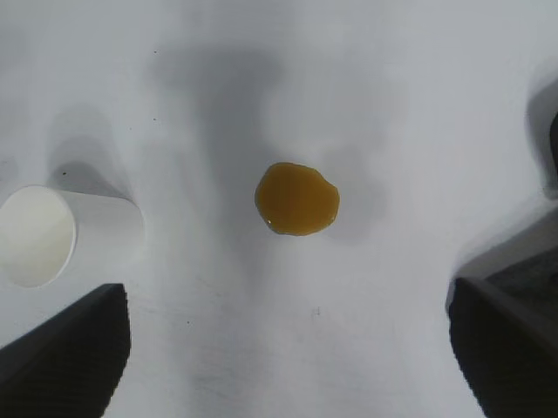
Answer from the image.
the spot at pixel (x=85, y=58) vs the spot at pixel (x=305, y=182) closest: the spot at pixel (x=305, y=182)
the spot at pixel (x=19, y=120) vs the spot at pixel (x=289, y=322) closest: the spot at pixel (x=289, y=322)
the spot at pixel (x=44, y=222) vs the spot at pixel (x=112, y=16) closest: the spot at pixel (x=44, y=222)
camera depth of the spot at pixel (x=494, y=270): 27 cm
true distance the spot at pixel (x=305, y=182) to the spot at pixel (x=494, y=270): 13 cm
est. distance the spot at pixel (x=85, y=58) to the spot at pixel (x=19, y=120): 8 cm
